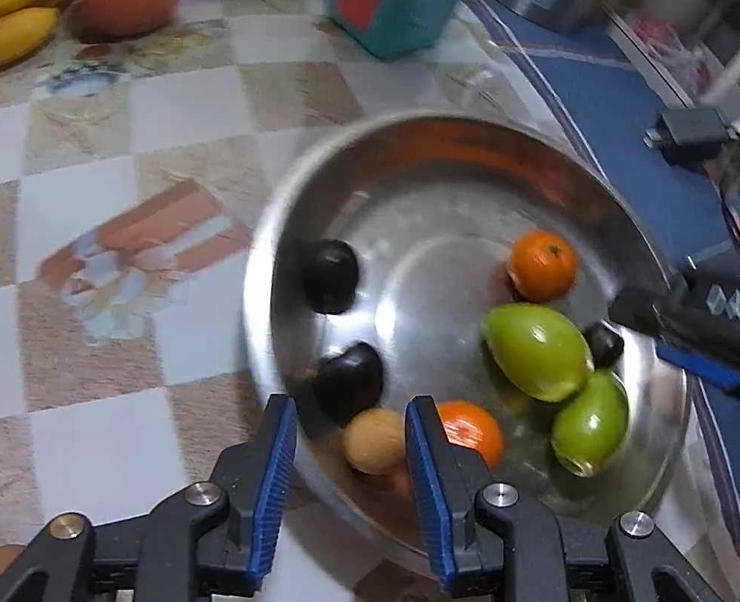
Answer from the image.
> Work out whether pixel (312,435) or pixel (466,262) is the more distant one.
pixel (466,262)
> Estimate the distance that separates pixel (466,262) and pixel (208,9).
about 25.5 cm
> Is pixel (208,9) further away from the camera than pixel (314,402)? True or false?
true
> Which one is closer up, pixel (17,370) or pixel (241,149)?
pixel (17,370)
